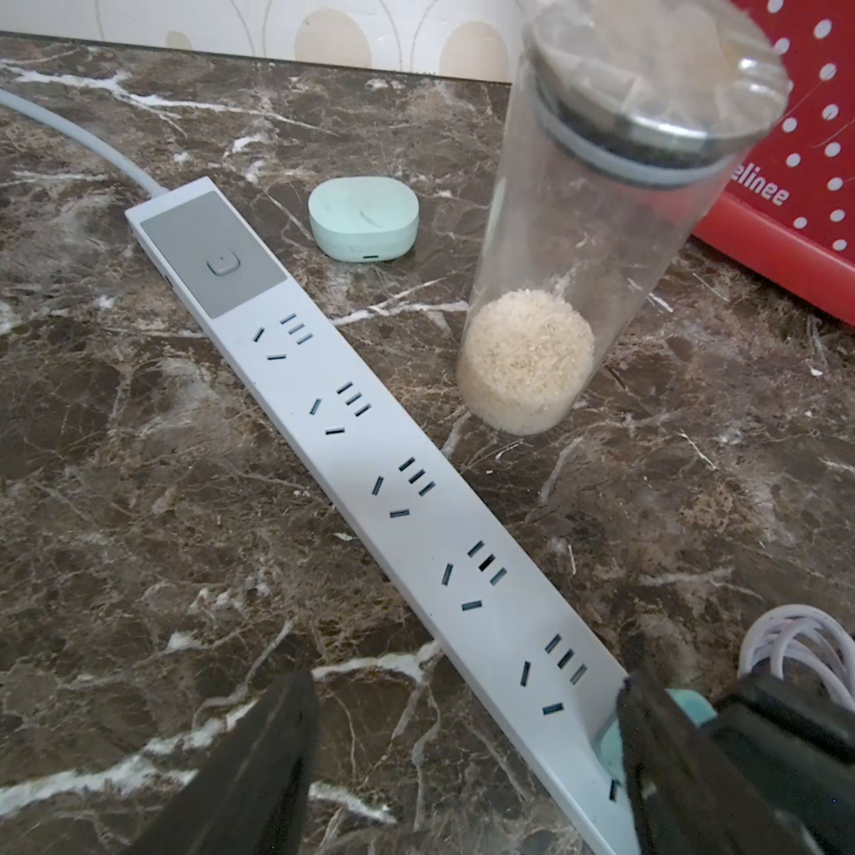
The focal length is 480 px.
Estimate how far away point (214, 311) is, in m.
0.21
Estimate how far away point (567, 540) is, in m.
0.22
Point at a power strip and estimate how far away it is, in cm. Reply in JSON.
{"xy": [519, 643], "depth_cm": 17.3}
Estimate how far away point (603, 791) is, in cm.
15.8
